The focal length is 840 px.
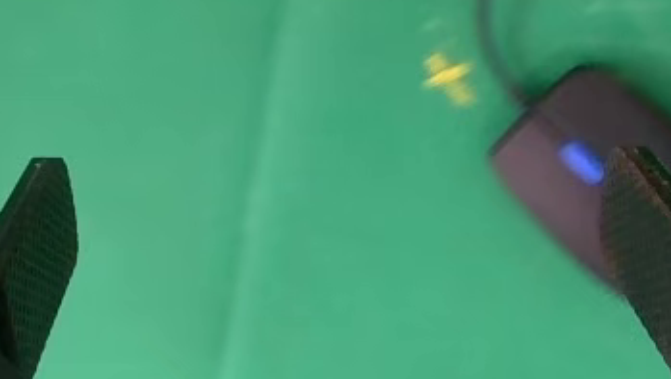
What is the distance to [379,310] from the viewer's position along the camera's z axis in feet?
1.077

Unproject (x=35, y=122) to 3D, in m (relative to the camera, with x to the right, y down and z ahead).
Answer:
(-0.103, -0.023, 0.281)

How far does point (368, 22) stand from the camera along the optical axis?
0.896 ft

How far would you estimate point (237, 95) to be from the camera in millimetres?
282

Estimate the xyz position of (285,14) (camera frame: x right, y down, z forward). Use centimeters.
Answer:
(-1.7, -5.7, 27.0)

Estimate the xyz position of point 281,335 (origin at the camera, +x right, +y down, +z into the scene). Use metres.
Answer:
(-0.022, 0.057, 0.331)

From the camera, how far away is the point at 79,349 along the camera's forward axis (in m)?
0.329

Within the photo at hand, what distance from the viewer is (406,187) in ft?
0.994

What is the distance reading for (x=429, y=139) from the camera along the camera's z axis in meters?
0.295

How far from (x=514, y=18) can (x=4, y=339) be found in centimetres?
20.8

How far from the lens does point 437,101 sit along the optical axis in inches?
11.34

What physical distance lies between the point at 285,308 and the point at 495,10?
0.136 metres

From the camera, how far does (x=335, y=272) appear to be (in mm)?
318

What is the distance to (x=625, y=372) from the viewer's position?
0.351 metres

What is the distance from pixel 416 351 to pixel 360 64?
0.123 m

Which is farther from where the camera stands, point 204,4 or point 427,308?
point 427,308

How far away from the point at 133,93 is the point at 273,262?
83mm

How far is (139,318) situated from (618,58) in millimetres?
198

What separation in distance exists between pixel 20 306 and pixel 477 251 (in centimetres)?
22.3
